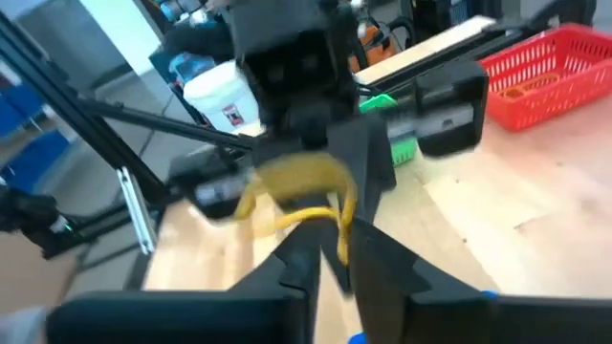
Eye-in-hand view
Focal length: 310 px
[request] Please estimate how far the green perforated plastic basket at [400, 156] lies ahead of the gripper tips along its pointing axis. Tell me briefly.
[reply] Approx. 29.9cm.
[request] Please say if the green perforated plastic basket is on the left or right of the tool. Tell me briefly.
[reply] Easy: right.
